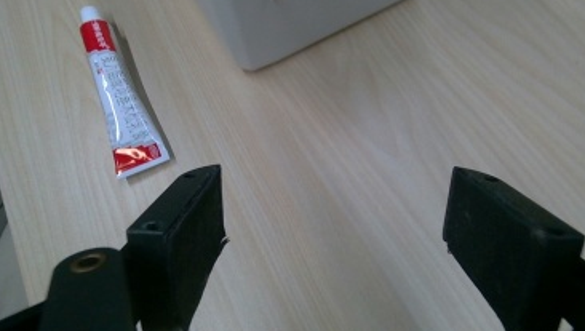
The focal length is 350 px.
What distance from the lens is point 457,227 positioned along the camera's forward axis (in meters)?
0.09

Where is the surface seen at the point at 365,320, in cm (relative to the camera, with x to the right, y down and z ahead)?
(4.1, 8.7, 19.5)

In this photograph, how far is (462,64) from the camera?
0.24 m

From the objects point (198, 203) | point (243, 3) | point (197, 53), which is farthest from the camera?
point (197, 53)

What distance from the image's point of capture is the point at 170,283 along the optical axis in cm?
6.9

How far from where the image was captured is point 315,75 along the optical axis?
0.25 metres

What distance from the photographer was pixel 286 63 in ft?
0.83

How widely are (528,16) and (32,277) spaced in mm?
383

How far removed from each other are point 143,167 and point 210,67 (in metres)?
0.09

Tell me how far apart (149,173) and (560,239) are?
221 mm

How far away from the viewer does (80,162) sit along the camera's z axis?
0.24 meters

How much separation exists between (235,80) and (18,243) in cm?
17.3

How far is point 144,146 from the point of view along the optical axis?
227mm

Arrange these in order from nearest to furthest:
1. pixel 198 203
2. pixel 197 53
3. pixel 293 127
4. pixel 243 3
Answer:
pixel 198 203 < pixel 243 3 < pixel 293 127 < pixel 197 53

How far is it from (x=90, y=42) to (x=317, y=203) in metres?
0.19

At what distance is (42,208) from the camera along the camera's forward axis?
0.743 ft

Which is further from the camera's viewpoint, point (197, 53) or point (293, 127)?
point (197, 53)

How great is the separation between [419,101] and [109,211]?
21.8cm

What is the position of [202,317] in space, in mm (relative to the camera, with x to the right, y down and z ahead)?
(-52, 87, 201)

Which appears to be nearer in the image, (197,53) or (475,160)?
(475,160)

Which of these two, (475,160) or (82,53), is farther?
(82,53)

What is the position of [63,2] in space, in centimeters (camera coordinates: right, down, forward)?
(-18.5, -13.2, 28.1)

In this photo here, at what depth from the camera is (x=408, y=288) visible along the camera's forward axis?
200mm
